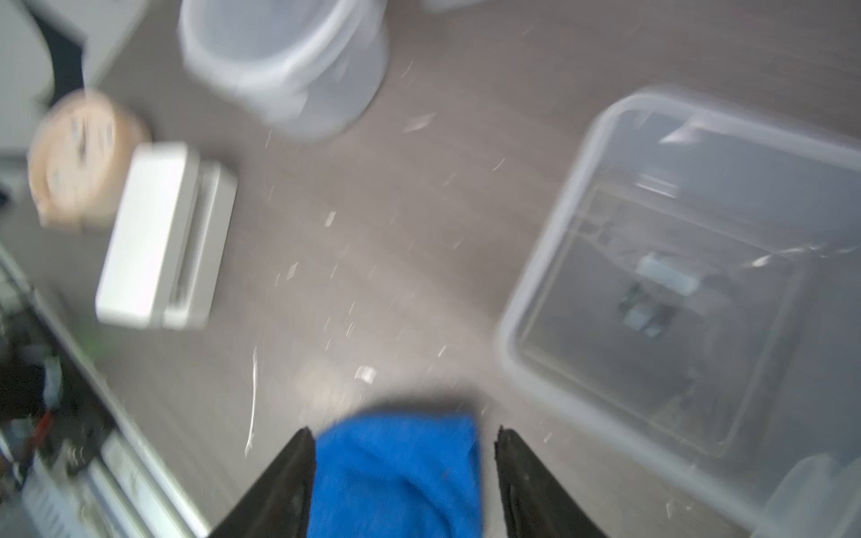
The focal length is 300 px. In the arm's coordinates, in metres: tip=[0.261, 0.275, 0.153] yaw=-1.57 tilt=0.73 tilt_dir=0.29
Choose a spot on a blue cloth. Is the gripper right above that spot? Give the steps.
Blue cloth: pixel (396, 479)
Where the gripper would land: (464, 387)
Error right in the picture ≈ -0.043 m
Error up in the picture ≈ -0.053 m
Picture right, in the arm's axes = (cos(yaw), sin(yaw)) = (cos(-1.57), sin(-1.57)) = (0.001, -1.000)
Picture up, in the arm's axes = (-sin(yaw), cos(yaw)) = (1.000, 0.001)
Move = error right × picture right + error up × picture up = -0.043 × (0.001, -1.000) + (-0.053) × (1.000, 0.001) = (-0.053, 0.043) m
Goal = tip + move = (0.261, 0.275) + (-0.053, 0.043) = (0.208, 0.318) m
Distance to move = √((-0.053)² + 0.043²) = 0.068 m
Lined up (within 0.02 m)? 0.068 ≥ 0.02, so no
